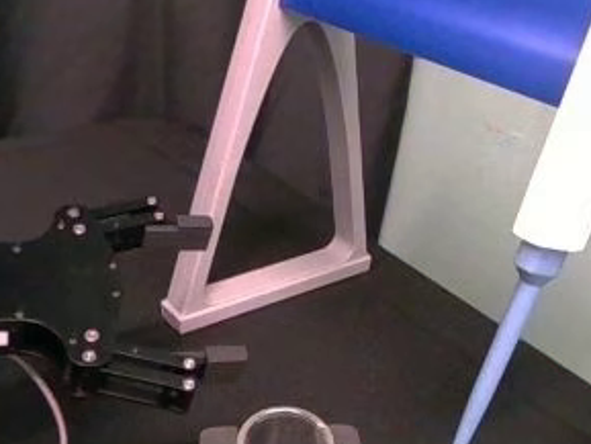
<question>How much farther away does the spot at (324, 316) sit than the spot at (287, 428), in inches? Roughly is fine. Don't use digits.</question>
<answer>sixteen inches</answer>
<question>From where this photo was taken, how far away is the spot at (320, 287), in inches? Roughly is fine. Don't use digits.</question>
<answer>twenty-three inches</answer>
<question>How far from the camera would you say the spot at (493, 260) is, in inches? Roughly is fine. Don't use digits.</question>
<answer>thirty-eight inches</answer>
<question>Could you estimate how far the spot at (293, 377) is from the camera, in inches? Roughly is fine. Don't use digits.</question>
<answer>twenty inches</answer>
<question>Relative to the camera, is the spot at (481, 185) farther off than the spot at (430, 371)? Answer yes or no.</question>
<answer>yes</answer>
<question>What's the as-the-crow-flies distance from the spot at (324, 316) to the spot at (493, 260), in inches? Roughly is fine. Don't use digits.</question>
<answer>eighteen inches</answer>
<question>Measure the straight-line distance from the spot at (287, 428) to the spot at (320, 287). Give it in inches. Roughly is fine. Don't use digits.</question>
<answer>seventeen inches</answer>
